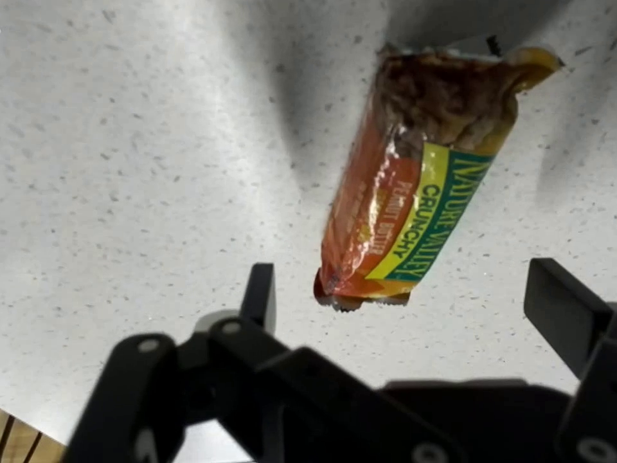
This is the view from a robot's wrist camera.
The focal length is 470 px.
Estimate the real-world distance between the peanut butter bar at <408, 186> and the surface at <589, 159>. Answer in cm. 8.0 cm.
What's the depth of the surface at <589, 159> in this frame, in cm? 17.5 cm.
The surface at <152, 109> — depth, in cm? 15.8 cm.
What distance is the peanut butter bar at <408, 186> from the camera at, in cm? 14.7 cm.
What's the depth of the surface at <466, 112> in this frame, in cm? 13.2 cm.
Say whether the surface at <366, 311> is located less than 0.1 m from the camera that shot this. No.
